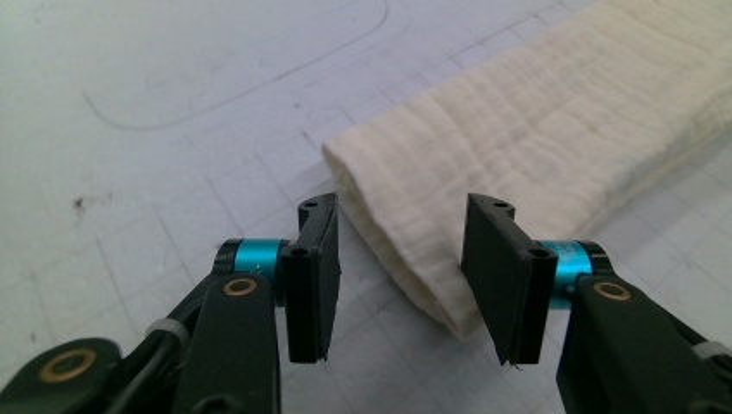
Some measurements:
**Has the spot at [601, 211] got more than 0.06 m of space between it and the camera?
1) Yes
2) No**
1) Yes

